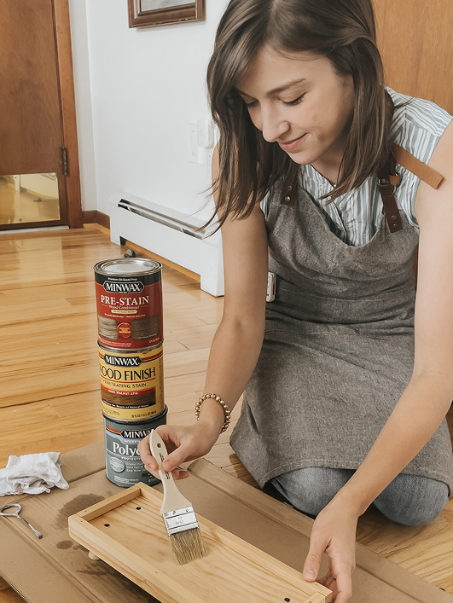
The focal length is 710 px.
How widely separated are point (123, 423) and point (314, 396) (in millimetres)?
304

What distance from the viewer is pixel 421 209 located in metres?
0.98

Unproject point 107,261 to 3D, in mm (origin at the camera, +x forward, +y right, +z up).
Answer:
(1094, -181, 61)

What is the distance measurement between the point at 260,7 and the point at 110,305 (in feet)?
1.45

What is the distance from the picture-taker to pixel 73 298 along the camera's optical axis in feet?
7.13

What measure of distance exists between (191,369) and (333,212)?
0.65 metres

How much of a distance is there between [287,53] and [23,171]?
7.74ft

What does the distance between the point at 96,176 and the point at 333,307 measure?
2.16 m

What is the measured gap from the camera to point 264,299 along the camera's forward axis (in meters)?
1.19

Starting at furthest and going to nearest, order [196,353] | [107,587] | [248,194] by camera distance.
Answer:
[196,353] → [248,194] → [107,587]

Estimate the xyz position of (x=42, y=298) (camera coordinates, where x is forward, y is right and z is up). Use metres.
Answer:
(2.17, -0.56, 0.01)

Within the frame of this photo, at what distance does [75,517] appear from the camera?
92cm

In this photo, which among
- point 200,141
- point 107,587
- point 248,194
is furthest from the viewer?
point 200,141

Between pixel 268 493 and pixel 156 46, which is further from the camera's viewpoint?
pixel 156 46

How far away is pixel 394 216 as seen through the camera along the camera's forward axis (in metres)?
1.05

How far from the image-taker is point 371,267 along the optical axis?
1139 mm

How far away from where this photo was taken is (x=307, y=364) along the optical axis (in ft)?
3.87

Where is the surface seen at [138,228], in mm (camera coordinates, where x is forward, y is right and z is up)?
(2615, -320, 267)

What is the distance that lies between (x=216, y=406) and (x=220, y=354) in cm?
11

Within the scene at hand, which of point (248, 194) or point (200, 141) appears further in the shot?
point (200, 141)

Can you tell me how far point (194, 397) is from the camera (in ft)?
4.94

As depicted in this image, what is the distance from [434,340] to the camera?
900mm
